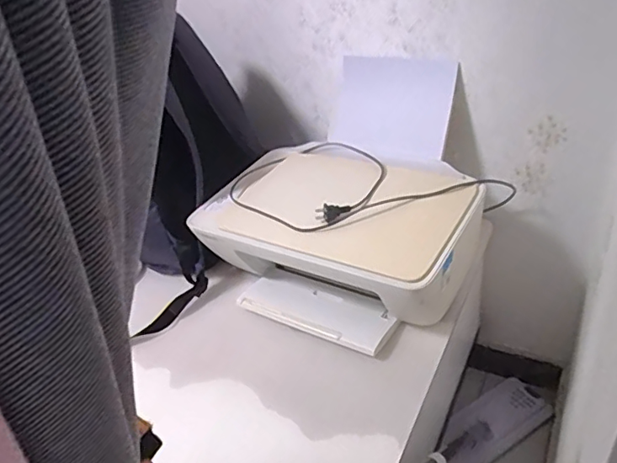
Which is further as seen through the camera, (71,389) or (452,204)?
(452,204)

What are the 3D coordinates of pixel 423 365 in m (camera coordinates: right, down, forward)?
(0.157, 0.183, 0.714)

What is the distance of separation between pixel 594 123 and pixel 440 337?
1.274 ft

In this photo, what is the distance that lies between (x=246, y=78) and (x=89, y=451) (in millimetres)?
983

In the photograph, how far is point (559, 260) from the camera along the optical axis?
3.028ft

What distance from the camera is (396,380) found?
2.301 ft

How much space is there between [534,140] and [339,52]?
36.0 centimetres

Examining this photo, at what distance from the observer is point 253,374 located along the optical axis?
2.483ft

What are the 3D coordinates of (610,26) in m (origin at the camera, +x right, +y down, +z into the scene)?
(0.417, -0.283, 0.724)

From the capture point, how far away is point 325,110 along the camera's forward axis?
1.01 m

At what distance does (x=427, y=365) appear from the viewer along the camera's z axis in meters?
0.71

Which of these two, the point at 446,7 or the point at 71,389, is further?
the point at 446,7

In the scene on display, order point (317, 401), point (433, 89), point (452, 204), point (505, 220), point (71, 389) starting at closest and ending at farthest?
point (71, 389), point (317, 401), point (452, 204), point (433, 89), point (505, 220)

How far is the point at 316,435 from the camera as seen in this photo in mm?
667

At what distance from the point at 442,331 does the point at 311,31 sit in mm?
562

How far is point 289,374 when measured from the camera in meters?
0.74

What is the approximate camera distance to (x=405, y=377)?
0.70 metres

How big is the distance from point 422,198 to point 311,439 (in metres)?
0.37

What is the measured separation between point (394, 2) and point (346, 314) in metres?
0.50

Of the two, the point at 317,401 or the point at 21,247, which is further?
the point at 317,401

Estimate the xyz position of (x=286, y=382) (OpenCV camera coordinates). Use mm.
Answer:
(-31, 212, 736)

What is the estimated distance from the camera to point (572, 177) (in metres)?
0.84

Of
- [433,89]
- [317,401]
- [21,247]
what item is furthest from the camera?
[433,89]
